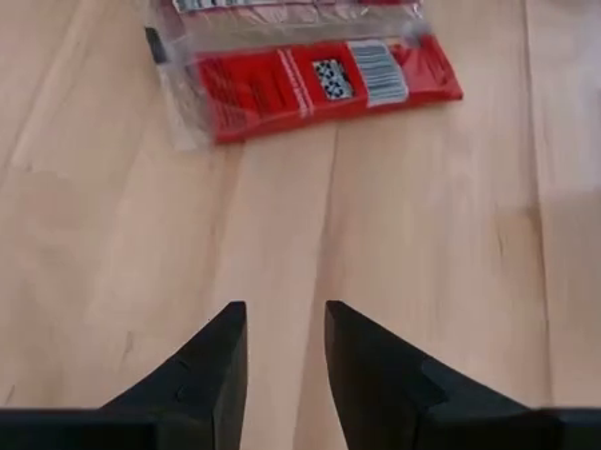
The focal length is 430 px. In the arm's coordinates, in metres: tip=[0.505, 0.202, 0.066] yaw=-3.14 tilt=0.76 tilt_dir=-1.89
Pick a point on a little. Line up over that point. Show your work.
Little: pixel (286, 91)
Where the gripper would land: (225, 347)
Gap right in the picture ≈ 0.023 m
Gap up in the picture ≈ 0.118 m
Picture right, in the arm's axes = (cos(yaw), sin(yaw)) = (cos(-3.14), sin(-3.14)) = (-1.000, -0.002)
Picture up, in the arm's axes = (-sin(yaw), cos(yaw)) = (0.002, -1.000)
Move = gap right × picture right + gap up × picture up = 0.023 × (-1.000, -0.002) + 0.118 × (0.002, -1.000) = (-0.023, -0.118) m
New position = tip + move = (0.505, 0.202) + (-0.023, -0.118) = (0.482, 0.084) m
Length of the move = √((-0.023)² + (-0.118)²) = 0.120 m
Lined up before the move (within 0.02 m)? 0.120 ≥ 0.02, so no
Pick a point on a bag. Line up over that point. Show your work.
Bag: pixel (306, 67)
Where the gripper would land: (225, 347)
Gap right in the picture ≈ 0.034 m
Gap up in the picture ≈ 0.136 m
Picture right, in the arm's axes = (cos(yaw), sin(yaw)) = (cos(-3.14), sin(-3.14)) = (-1.000, -0.002)
Picture up, in the arm's axes = (-sin(yaw), cos(yaw)) = (0.002, -1.000)
Move = gap right × picture right + gap up × picture up = 0.034 × (-1.000, -0.002) + 0.136 × (0.002, -1.000) = (-0.034, -0.136) m
New position = tip + move = (0.505, 0.202) + (-0.034, -0.136) = (0.471, 0.066) m
Length of the move = √((-0.034)² + (-0.136)²) = 0.140 m
Lined up before the move (within 0.02 m)? 0.140 ≥ 0.02, so no
